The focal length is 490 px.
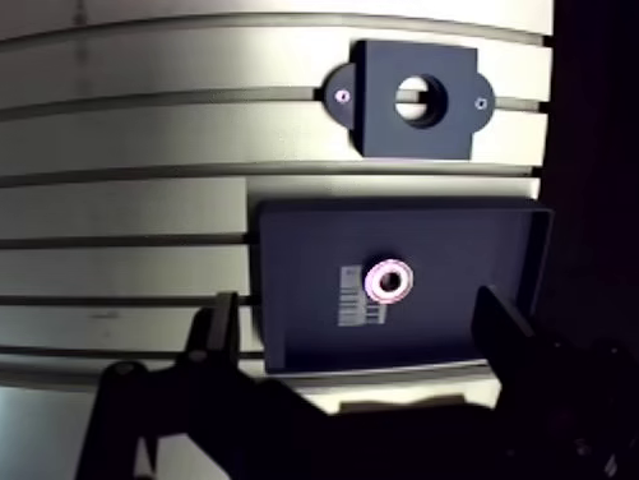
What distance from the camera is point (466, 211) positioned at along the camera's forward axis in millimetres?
319

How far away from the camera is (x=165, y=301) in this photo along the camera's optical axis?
1.163ft

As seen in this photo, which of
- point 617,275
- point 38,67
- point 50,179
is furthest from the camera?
point 617,275

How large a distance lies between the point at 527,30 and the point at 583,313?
1593mm

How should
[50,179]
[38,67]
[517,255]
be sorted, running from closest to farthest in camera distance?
[38,67]
[50,179]
[517,255]

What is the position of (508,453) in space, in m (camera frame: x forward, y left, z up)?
(0.080, -0.036, -0.039)

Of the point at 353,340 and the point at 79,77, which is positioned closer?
the point at 79,77

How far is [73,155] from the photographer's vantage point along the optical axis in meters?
0.301

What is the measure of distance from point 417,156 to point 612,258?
1.583 meters

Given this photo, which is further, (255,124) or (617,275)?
(617,275)

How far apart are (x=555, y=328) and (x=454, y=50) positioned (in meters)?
1.594

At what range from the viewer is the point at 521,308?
36.8cm

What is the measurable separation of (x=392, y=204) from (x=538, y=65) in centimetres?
15.4

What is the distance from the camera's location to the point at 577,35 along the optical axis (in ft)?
3.998

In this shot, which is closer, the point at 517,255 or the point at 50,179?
the point at 50,179

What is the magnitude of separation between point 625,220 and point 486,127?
1.500 m

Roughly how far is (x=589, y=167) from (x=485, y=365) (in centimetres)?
126.0

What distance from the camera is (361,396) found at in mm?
395

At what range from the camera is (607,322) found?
164.0 cm

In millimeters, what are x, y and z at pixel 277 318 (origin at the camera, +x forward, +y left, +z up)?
(333, 29, -54)

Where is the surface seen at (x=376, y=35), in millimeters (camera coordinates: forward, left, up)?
(298, -39, 133)

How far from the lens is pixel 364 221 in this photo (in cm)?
33.9

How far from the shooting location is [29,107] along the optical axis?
0.945ft
